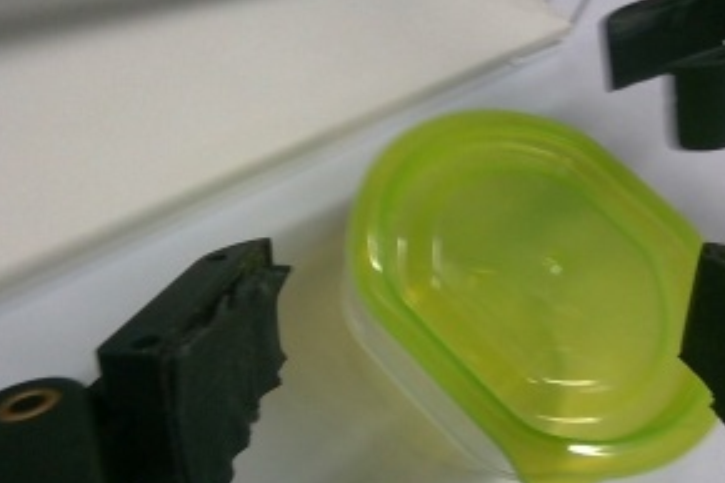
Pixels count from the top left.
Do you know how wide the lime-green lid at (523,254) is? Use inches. 4.0
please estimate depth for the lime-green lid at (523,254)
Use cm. 14.6
